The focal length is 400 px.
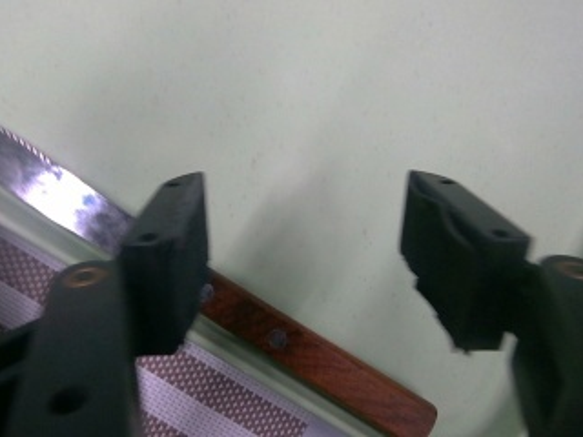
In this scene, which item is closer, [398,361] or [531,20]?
[398,361]

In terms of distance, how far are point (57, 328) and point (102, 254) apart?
0.067 m

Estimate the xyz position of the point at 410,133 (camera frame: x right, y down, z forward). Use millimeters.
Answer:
(44, -31, 147)

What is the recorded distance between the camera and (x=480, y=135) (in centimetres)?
15.2

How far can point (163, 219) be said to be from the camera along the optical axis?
8.3cm

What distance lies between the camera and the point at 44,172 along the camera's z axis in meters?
0.122

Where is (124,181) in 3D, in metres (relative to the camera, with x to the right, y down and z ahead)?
(-0.054, -0.012, 0.127)

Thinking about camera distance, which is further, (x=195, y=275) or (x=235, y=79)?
(x=235, y=79)

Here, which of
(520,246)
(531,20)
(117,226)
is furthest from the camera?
(531,20)

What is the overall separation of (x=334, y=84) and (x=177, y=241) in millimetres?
92

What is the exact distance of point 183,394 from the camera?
5.09 inches

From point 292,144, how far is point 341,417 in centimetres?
9.3

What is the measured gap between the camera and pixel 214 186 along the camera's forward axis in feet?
0.433

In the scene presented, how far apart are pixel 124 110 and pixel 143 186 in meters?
0.026

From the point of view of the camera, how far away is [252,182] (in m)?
0.135

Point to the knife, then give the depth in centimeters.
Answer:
[268, 330], 12.5 centimeters

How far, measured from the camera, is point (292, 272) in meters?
0.135

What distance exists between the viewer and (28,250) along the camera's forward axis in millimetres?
124
